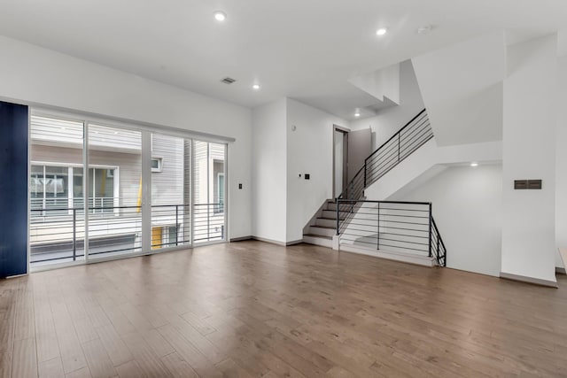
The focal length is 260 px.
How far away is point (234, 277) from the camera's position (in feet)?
12.2

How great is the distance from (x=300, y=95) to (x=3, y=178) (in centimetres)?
504

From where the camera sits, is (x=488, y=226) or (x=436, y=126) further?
(x=488, y=226)

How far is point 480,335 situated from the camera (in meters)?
2.24

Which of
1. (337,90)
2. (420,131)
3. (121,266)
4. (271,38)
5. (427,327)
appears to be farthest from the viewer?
(420,131)

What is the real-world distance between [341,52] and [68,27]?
363cm

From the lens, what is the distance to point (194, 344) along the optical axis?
6.88 feet

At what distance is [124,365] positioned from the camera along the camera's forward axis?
1853 mm

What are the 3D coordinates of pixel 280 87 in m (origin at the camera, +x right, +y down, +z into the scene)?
(-0.06, -2.03, 5.23)

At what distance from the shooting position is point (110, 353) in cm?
199

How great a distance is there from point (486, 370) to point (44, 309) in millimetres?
3988

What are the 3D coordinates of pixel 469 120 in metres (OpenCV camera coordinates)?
(3.07, -1.13, 4.34)

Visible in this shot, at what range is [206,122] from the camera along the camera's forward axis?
5742mm

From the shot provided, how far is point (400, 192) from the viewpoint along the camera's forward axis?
6148 mm

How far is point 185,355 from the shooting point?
6.44ft

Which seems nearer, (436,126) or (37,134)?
(37,134)

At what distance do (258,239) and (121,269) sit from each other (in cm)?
303

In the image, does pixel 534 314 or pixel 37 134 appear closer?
pixel 534 314

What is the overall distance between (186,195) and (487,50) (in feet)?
18.3

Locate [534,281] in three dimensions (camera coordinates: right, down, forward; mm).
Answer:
(3323, 1231, 3475)

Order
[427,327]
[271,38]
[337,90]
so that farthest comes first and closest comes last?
1. [337,90]
2. [271,38]
3. [427,327]

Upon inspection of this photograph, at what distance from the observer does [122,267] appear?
4.20 metres

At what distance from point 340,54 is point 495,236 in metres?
5.03
